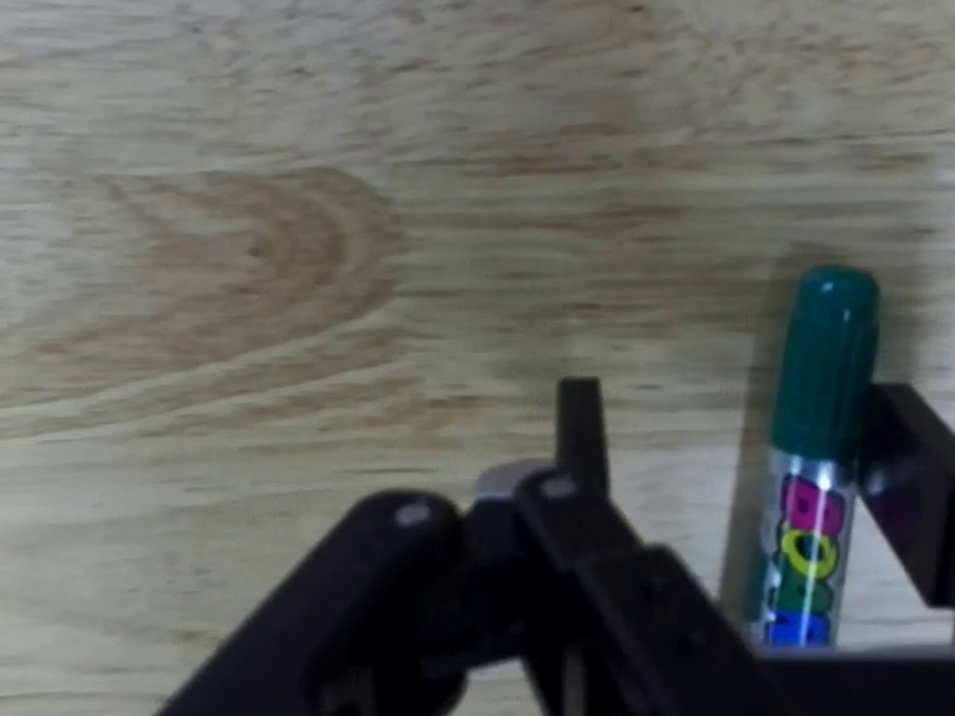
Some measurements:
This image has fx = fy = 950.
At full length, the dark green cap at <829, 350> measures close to 3.5 cm.
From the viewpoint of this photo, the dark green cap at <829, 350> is 16.9 cm away.
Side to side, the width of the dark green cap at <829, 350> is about 1.6 cm.
